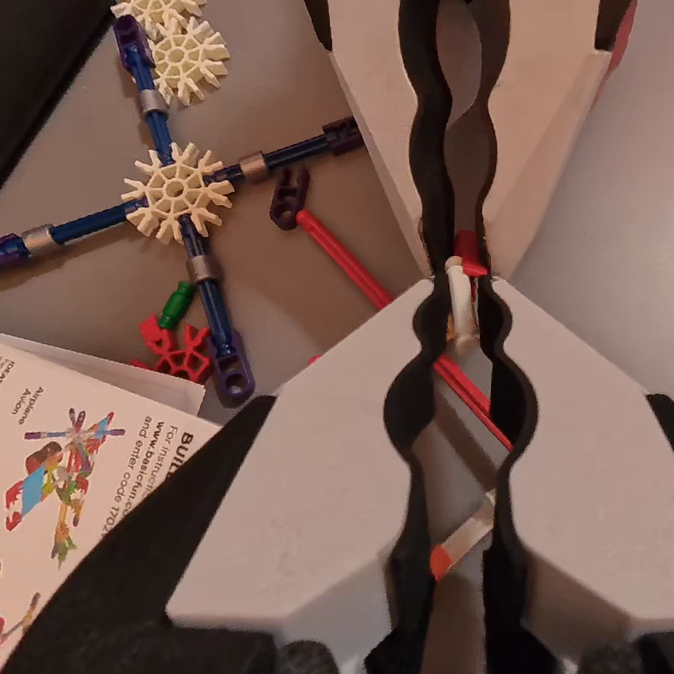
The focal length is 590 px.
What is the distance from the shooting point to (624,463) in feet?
0.247

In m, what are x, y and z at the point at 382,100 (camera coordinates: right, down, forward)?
(0.013, -0.056, 0.141)

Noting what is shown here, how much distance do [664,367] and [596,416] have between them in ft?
0.378

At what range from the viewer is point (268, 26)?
0.254 metres

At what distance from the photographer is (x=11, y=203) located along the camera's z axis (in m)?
0.259

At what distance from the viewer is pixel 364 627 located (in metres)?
0.071

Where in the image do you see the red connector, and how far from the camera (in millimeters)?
(467,246), 153 millimeters

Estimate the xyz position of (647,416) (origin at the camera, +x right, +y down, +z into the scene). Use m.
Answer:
(0.047, 0.012, 0.082)

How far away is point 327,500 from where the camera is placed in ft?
0.257

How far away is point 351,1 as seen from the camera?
0.137 meters

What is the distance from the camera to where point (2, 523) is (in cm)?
19.4

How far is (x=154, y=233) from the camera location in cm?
24.0
